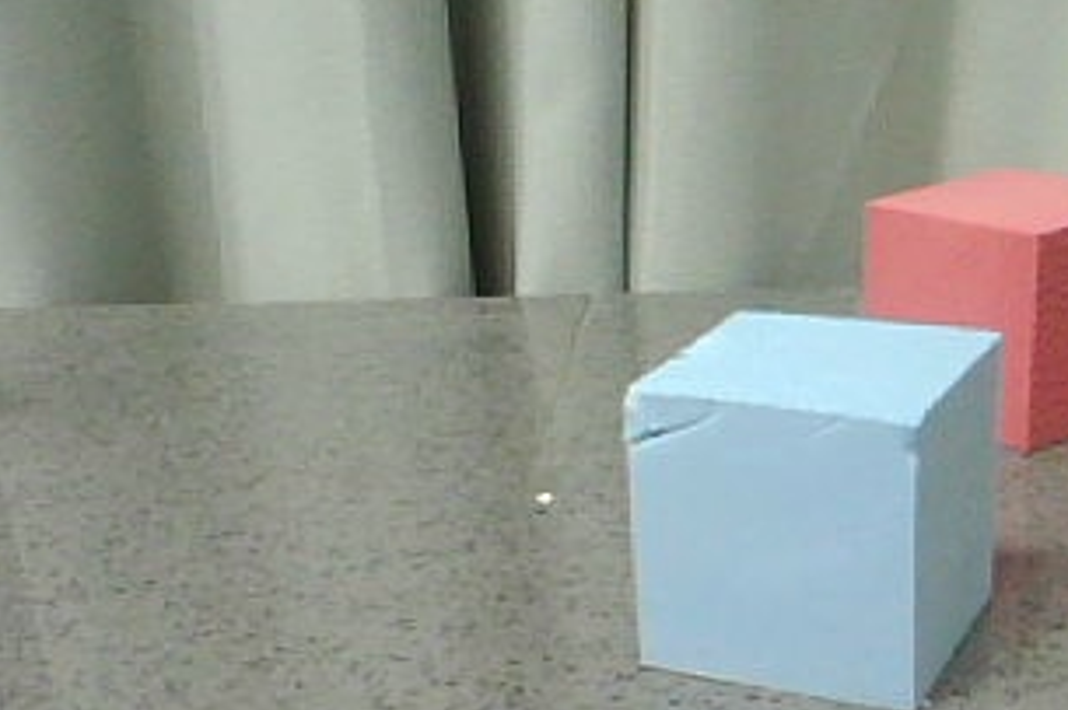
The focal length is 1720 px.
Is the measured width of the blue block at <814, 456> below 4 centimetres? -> No.
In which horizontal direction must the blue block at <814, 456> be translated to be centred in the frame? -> Left.
